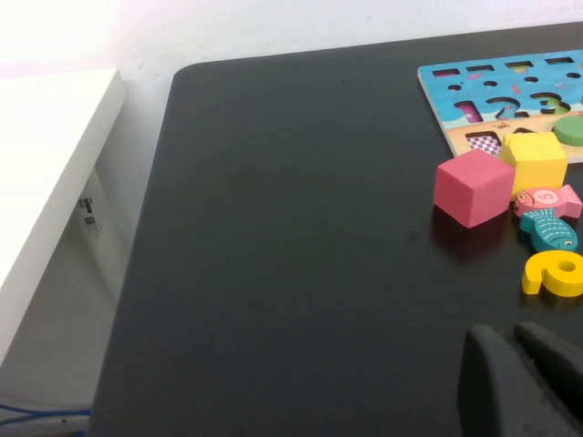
Between the surface at [535, 315] and the surface at [432, 308], the distance is 59 mm.
The surface at [108, 374] has a depth from the camera of 323 mm.
In this image, the depth of the surface at [535, 315] is roughly 333 mm.
Looking at the surface at [185, 108] and the surface at [120, 350], the camera sits closer to the surface at [120, 350].
Of the surface at [530, 333] and the surface at [219, 226], the shallower in depth is the surface at [530, 333].
The surface at [432, 308] sits 342 mm from the camera.
